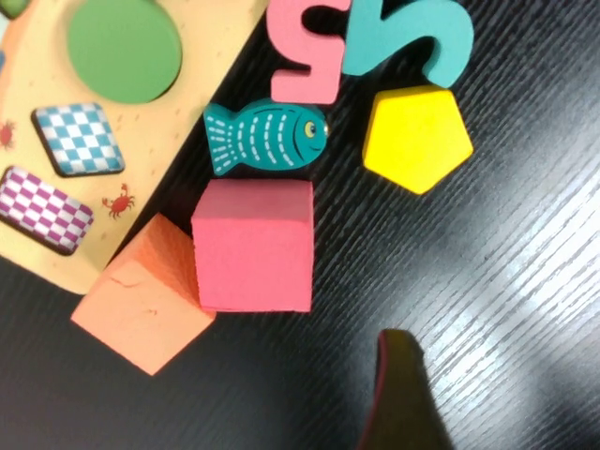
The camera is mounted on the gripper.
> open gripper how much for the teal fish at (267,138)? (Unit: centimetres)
It's about 2.3 cm across.
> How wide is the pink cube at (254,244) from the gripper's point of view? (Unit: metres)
About 0.037 m, judging by the image.
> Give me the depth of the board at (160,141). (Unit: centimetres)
Depth: 19.5 cm.
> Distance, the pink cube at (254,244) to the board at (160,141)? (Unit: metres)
Around 0.051 m.
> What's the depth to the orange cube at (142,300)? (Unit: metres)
0.189 m from the camera.
